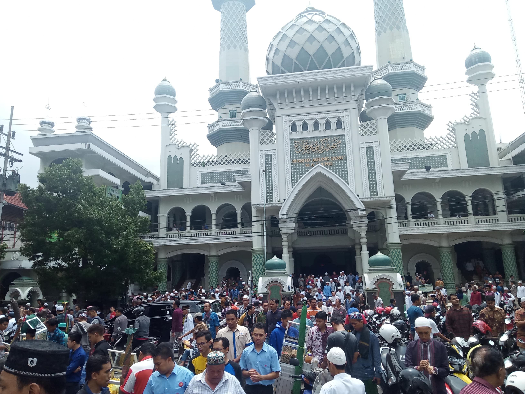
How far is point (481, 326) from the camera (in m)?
6.18
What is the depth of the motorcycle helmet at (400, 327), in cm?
606.2
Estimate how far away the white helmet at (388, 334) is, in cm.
500.4
